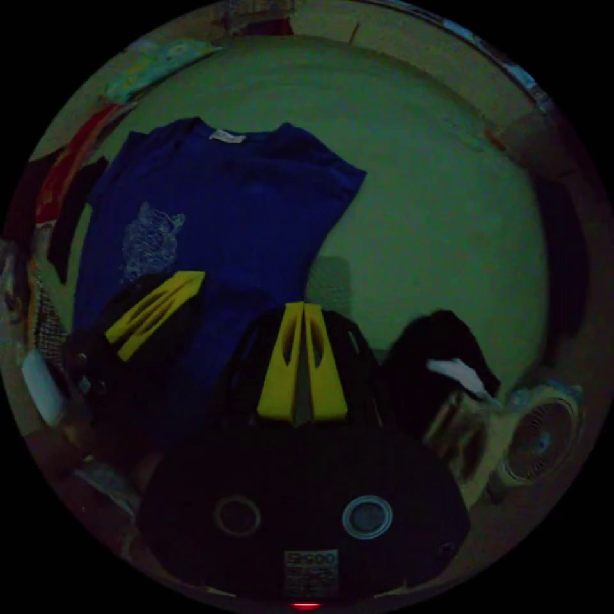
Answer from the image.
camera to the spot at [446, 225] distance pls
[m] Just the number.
0.387
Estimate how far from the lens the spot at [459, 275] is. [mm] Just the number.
393
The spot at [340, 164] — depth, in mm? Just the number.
351
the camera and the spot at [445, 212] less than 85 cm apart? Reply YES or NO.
YES
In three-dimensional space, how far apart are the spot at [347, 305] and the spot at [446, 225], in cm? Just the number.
38.8
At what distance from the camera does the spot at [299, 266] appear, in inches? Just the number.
14.6
